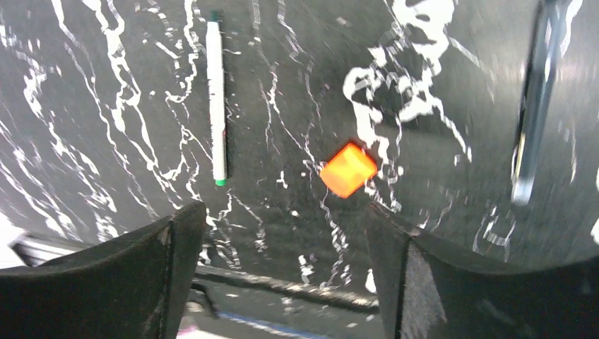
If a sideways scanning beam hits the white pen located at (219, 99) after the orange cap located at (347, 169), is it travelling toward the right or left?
left

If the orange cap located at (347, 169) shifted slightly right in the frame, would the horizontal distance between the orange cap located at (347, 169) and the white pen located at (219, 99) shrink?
no

